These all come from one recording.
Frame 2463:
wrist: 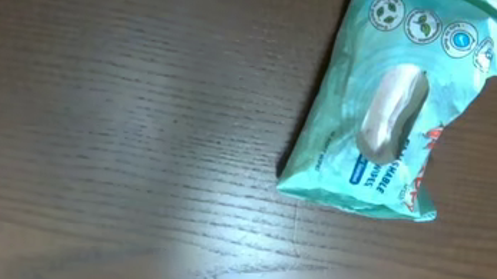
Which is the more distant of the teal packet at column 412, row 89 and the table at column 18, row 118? the table
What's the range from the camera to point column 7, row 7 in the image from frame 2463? approximately 21.3 cm
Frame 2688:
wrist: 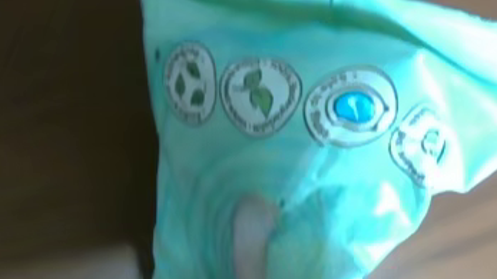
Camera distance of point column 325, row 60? approximately 8.2 cm
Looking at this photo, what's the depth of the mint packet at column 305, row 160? approximately 8.0 cm
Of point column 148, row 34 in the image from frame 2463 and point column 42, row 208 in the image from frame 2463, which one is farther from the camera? point column 42, row 208 in the image from frame 2463
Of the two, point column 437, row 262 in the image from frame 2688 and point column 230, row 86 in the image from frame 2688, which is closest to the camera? point column 230, row 86 in the image from frame 2688
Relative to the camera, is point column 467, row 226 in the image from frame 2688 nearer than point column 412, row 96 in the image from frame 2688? nope
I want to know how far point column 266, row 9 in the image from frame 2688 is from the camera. approximately 8.6 cm
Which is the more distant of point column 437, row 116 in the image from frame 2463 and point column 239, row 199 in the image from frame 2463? point column 239, row 199 in the image from frame 2463
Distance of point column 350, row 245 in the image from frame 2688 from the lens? approximately 8.2 cm
